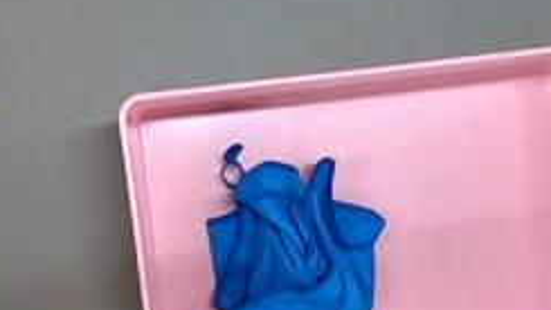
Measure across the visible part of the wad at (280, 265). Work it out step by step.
Physical size ~ 11.6 cm
Endpoints: (212, 255), (374, 279)
Size in the image = sqrt((374 - 212)**2 + (279 - 255)**2) = 164 px
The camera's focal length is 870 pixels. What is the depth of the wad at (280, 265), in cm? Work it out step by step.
Distance = focal length * physical size / size in the image = 870 * 11.6 / 164 = 61.5 cm
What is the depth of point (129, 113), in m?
0.554
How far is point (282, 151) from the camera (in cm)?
62.9
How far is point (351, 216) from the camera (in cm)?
61.3
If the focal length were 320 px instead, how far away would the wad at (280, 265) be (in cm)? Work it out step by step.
Distance = focal length * physical size / size in the image = 320 * 11.6 / 164 = 22.6 cm
